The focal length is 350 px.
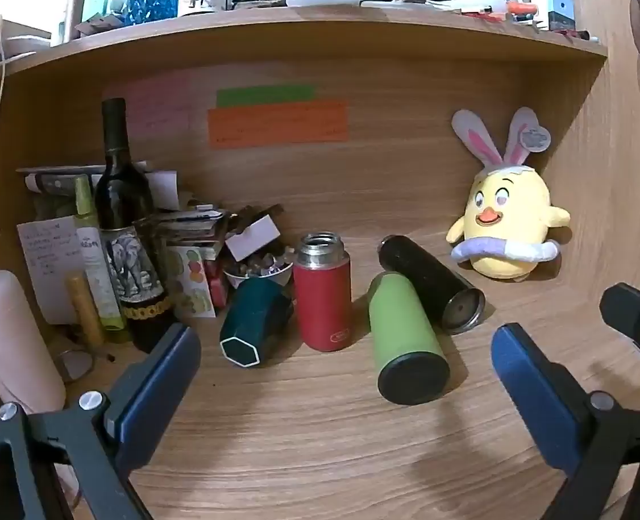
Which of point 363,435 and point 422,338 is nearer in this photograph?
point 363,435

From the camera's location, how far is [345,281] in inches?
14.25

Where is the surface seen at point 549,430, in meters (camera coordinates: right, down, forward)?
(0.055, 0.044, 0.065)

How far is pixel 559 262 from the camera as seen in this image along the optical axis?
0.467 meters

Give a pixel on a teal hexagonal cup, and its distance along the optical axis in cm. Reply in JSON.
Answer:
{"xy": [256, 321], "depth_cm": 35.6}

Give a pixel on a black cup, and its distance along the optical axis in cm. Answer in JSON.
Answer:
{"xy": [430, 283], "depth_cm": 40.8}

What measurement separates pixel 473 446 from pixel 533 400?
21.8 cm

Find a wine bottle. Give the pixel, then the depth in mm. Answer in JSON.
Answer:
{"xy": [125, 224], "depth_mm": 321}

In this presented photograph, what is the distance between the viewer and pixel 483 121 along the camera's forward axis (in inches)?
20.08

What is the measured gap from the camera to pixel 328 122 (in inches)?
19.25

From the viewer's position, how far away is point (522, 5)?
0.919 feet

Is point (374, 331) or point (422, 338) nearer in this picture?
point (422, 338)

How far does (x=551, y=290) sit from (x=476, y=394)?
0.868ft

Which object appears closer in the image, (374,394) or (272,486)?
(272,486)

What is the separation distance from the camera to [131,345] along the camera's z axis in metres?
0.394

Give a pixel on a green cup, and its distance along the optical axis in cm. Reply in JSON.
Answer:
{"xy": [406, 340], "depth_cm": 29.7}

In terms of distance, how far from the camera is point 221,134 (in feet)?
1.563

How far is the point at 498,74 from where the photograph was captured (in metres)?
0.475

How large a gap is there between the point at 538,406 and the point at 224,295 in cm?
44.0

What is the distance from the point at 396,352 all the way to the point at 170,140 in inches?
16.81

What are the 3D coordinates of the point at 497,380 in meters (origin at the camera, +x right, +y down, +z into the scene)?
(0.178, 0.128, 0.308)

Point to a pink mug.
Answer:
(5, 343)

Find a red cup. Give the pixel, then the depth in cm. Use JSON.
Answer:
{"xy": [322, 299], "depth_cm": 35.6}
